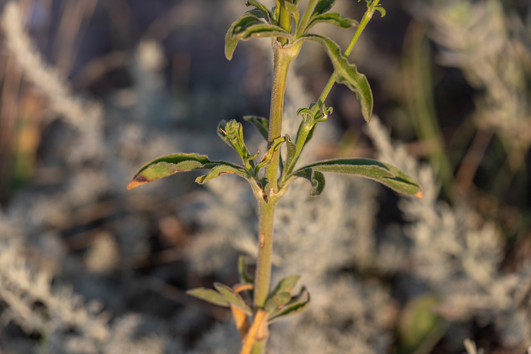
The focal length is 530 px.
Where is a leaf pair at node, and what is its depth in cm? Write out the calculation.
Pixel: (273, 300)
Edges: (187, 290), (309, 300)
Size in the image = √((309 − 187)² + (300 − 290)²) = 122 px
True size ≈ 4.3 cm
Depth = focal length × true size / size in the image = 530 × 4.3 / 122 = 18.7 cm
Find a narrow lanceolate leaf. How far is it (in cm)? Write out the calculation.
Pixel: (371, 173)
Edges: (295, 172), (421, 188)
Size in the image = √((421 − 295)² + (188 − 172)²) = 127 px
True size ≈ 3.9 cm
Depth = focal length × true size / size in the image = 530 × 3.9 / 127 = 16.3 cm
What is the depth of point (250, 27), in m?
0.139
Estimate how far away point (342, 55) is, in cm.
14.4
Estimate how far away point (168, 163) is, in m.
0.162
